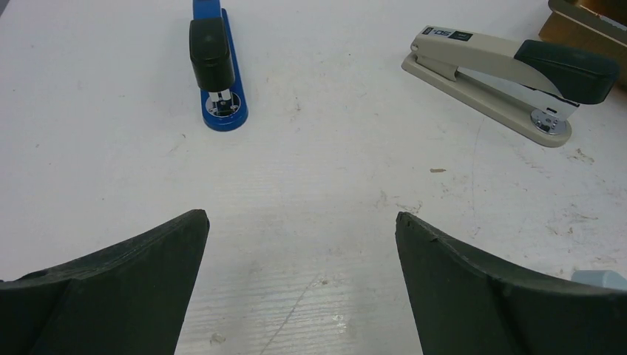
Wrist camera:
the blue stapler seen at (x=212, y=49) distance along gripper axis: 13 cm.
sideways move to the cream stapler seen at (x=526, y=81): Right: 17 cm.
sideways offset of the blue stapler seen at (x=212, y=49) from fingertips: Left: 6 cm.
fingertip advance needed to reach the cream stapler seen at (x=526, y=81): 13 cm.
